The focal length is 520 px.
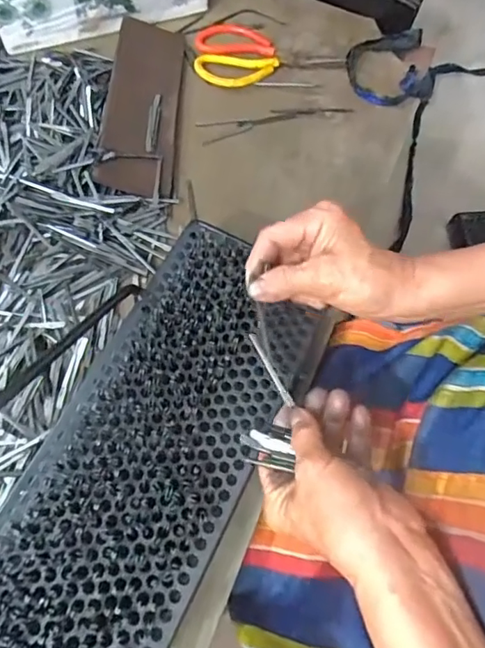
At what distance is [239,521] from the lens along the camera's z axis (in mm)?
437

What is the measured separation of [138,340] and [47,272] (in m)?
0.154

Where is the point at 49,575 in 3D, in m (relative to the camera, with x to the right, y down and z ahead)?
(-0.130, 0.167, 0.353)

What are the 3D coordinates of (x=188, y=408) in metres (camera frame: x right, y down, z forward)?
(-0.043, 0.064, 0.406)

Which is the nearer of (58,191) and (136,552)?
(136,552)

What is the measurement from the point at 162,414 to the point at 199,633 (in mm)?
163

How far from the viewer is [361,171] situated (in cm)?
59.2

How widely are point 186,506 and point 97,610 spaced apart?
8.5 centimetres

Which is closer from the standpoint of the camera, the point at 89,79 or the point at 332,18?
the point at 89,79

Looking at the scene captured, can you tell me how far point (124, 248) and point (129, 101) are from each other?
0.624 feet

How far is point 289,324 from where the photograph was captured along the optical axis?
43.4 cm

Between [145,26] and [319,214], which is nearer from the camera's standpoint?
[319,214]

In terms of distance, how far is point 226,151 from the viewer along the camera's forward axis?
587mm

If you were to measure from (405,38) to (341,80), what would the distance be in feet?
0.340

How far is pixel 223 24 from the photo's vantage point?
653 mm

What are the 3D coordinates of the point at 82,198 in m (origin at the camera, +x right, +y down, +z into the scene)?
(-0.170, -0.134, 0.524)

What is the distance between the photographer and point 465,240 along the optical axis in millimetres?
1149

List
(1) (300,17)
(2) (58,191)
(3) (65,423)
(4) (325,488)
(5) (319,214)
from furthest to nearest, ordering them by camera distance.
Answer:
(1) (300,17) → (2) (58,191) → (3) (65,423) → (5) (319,214) → (4) (325,488)

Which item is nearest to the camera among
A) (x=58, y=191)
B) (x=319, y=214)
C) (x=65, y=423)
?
(x=319, y=214)

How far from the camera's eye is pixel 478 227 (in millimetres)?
1144

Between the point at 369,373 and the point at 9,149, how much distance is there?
1.457 ft

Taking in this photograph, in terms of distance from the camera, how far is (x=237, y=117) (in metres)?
0.606

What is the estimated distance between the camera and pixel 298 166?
0.584m
